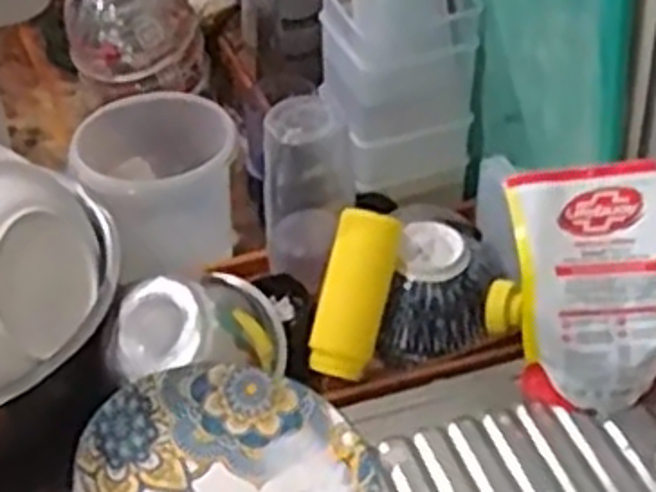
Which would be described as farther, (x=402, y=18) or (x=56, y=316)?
(x=402, y=18)

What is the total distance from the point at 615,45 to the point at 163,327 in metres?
0.45

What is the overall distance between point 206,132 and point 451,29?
0.31m

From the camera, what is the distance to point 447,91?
1.14 meters

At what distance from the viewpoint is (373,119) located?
113.3 cm

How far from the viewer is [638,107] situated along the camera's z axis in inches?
35.72

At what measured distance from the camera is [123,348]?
3.099 feet

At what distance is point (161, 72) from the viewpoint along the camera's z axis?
1368mm

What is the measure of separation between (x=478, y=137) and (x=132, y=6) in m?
0.49

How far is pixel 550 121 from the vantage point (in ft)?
3.39

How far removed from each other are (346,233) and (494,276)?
0.16m

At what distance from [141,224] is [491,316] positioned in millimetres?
369

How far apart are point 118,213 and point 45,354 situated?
23.2cm

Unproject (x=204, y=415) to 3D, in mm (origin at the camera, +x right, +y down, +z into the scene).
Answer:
(-100, 138, 873)

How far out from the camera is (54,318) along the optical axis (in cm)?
92.9

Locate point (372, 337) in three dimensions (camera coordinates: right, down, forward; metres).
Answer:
(0.041, 0.087, 1.029)

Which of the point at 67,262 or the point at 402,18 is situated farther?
the point at 402,18

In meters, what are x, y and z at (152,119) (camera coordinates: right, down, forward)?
(-0.200, -0.144, 1.212)

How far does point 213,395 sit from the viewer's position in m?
0.88

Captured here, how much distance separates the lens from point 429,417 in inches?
37.91

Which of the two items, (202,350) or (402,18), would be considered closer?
(202,350)
